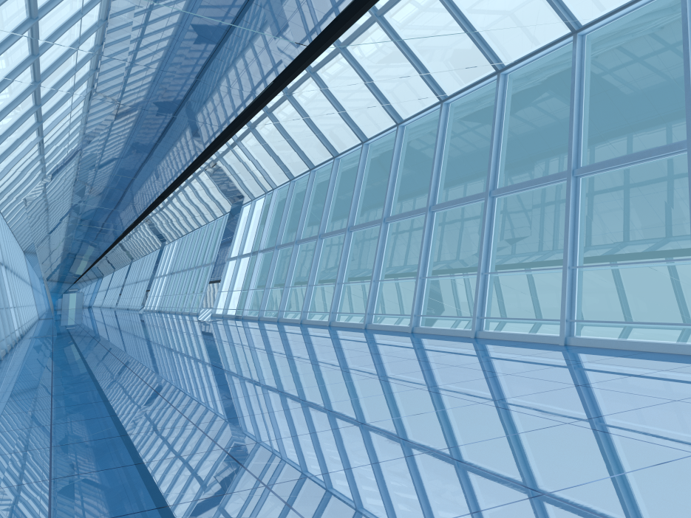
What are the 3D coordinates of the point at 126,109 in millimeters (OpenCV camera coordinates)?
(-3587, -2361, 9991)

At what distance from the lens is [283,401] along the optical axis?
6177 millimetres

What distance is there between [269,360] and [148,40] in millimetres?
4774

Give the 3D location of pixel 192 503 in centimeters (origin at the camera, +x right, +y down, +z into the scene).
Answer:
(-74, 113, 354)

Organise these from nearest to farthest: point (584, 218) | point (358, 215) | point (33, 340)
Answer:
point (33, 340)
point (358, 215)
point (584, 218)

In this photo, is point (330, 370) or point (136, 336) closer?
point (330, 370)

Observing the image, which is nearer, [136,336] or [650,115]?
[136,336]

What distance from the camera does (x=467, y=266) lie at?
1632 inches

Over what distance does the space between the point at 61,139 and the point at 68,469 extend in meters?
9.66

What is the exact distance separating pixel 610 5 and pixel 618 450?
6534 mm

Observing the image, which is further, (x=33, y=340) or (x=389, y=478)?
(x=33, y=340)

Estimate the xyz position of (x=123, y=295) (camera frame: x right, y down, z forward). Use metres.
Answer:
(-19.56, 2.94, 58.63)

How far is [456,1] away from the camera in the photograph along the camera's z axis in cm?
629

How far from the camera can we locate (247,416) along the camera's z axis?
5.63 meters

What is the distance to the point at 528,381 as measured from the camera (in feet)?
20.3

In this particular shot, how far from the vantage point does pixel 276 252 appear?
2184 cm

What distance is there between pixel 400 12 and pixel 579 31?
4453 mm

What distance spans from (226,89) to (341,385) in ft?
13.8

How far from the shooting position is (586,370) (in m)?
6.56

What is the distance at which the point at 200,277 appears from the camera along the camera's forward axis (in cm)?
3277

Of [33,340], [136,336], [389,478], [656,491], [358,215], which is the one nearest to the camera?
[656,491]

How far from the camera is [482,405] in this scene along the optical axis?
5.32m

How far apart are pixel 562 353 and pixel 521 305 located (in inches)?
1474
